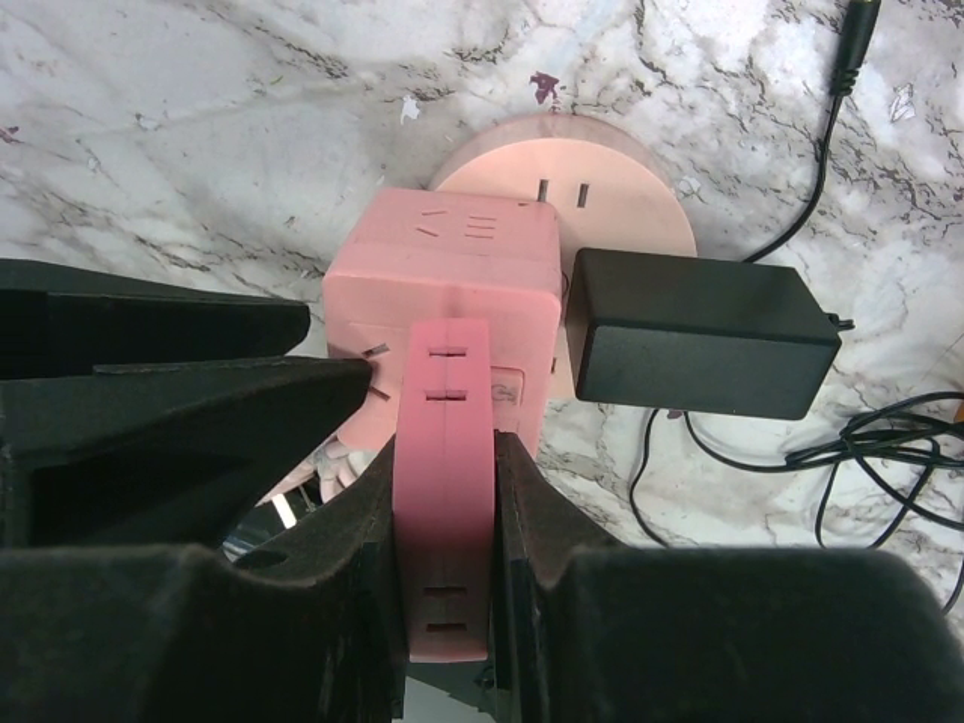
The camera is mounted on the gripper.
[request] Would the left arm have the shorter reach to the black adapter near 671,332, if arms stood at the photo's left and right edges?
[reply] No.
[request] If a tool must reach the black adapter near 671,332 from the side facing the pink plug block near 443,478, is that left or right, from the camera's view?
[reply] Left.
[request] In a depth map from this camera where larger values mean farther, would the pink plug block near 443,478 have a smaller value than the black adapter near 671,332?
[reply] Yes.
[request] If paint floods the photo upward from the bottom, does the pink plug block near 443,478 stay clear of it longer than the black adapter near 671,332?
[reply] No.
